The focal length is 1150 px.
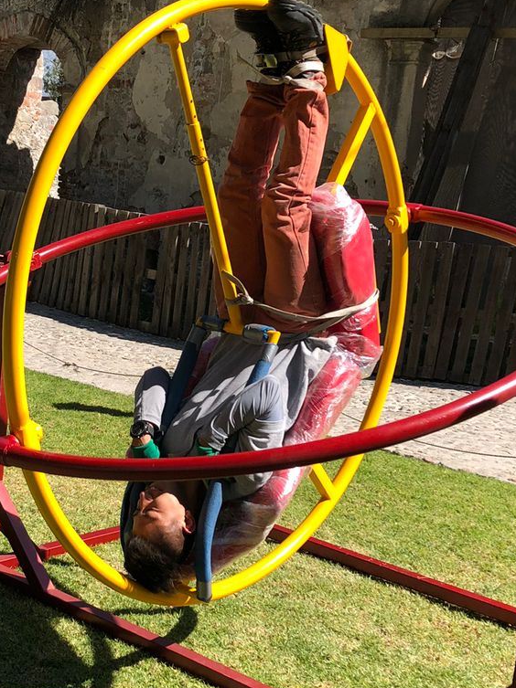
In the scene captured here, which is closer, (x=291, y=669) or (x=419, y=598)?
(x=291, y=669)

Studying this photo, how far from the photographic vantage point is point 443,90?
1791cm

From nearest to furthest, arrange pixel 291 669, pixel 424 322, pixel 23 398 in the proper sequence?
pixel 23 398, pixel 291 669, pixel 424 322

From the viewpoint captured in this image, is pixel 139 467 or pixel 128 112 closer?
pixel 139 467

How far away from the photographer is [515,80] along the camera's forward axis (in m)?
13.5

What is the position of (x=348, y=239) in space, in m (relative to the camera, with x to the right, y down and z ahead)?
(0.28, -0.33, 3.71)

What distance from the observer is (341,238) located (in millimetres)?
3701

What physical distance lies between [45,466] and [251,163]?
4.71ft

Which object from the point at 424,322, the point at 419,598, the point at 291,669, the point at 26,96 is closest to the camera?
the point at 291,669

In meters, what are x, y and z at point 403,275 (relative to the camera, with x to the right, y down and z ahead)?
(0.56, -0.26, 4.54)

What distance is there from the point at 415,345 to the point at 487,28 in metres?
4.05

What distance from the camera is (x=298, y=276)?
3.64 m

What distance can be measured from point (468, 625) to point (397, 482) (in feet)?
7.27

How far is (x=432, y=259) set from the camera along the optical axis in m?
10.8

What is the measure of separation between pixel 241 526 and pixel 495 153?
10725 mm

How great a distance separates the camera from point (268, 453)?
2.66m

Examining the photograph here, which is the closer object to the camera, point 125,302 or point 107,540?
point 107,540

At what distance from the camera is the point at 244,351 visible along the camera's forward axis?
3686 millimetres

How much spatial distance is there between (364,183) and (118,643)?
9981 mm

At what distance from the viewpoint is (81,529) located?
5459mm

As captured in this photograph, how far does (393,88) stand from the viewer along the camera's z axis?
1322cm

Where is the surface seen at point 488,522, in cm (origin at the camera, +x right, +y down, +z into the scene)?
(123, 96, 629)

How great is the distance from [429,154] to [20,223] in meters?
10.4
